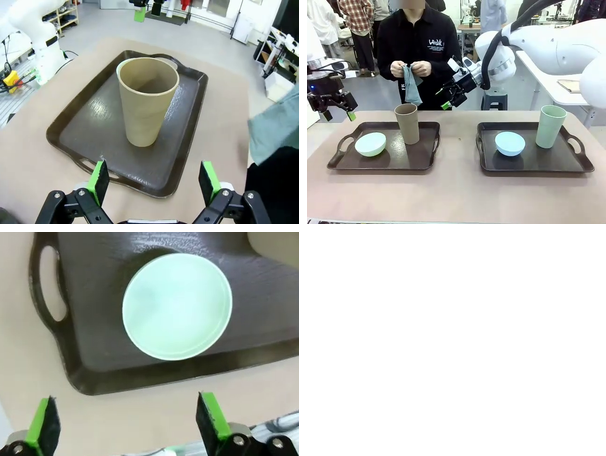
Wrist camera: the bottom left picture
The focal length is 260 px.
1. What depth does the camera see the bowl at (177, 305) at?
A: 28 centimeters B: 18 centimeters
A
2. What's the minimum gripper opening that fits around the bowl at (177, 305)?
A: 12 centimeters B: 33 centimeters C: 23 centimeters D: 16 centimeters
A
